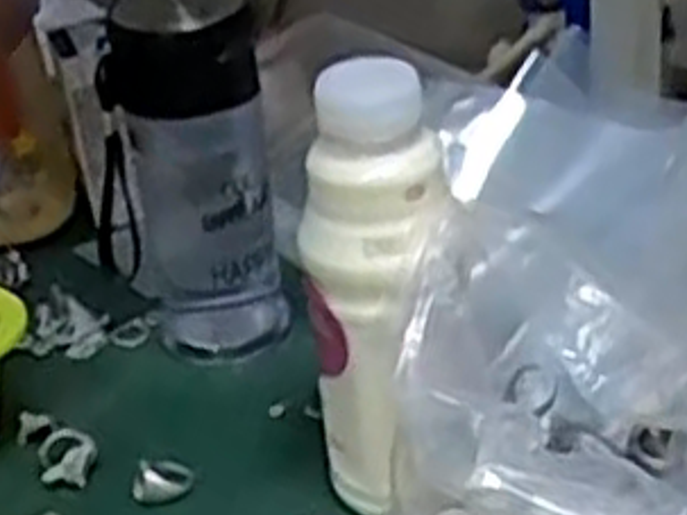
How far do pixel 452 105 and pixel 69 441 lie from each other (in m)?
0.26

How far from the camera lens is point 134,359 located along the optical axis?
73.6cm

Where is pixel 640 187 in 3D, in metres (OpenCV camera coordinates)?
(0.157, -0.037, 0.754)

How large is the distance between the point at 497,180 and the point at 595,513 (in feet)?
0.95

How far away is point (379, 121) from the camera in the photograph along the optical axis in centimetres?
53.3

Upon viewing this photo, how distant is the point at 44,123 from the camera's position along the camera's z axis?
844 millimetres

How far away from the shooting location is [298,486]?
629mm

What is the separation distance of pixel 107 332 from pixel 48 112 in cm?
16.3

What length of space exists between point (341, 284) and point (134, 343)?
0.23m

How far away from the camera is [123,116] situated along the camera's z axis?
676 mm

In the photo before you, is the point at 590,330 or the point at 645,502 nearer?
the point at 645,502

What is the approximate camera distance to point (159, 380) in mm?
723

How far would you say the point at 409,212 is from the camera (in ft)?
1.76

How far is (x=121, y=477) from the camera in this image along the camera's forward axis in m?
0.66

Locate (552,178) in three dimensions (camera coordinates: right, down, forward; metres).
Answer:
(0.110, -0.042, 0.751)

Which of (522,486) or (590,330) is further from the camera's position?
(590,330)

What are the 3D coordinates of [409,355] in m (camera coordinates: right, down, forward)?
(0.024, 0.035, 0.514)

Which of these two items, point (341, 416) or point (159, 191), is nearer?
point (341, 416)

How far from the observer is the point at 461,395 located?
1.656 ft

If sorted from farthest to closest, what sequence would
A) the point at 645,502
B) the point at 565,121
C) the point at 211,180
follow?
the point at 565,121 > the point at 211,180 > the point at 645,502

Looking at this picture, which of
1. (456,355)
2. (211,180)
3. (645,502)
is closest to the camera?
(645,502)

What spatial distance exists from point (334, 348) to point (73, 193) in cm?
32.8

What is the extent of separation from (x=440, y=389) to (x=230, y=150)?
21.2cm
